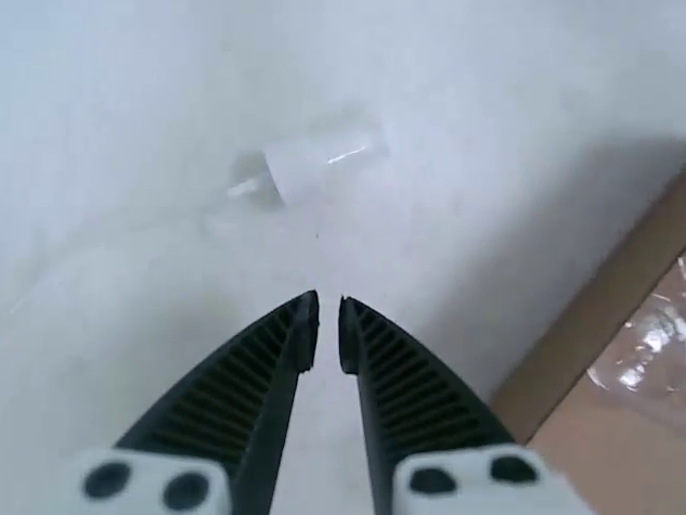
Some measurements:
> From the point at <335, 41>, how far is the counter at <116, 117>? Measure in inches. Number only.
3.8
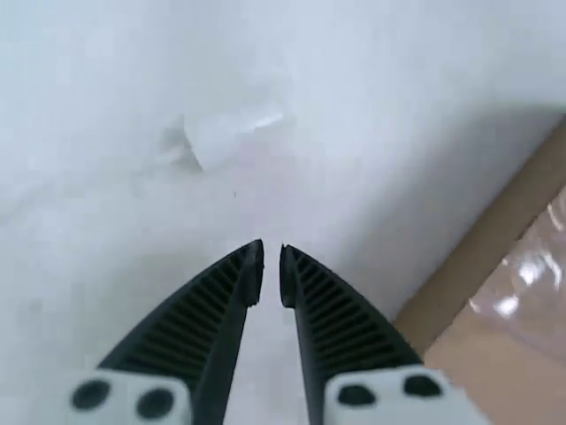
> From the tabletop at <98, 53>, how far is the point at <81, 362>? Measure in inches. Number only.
5.8
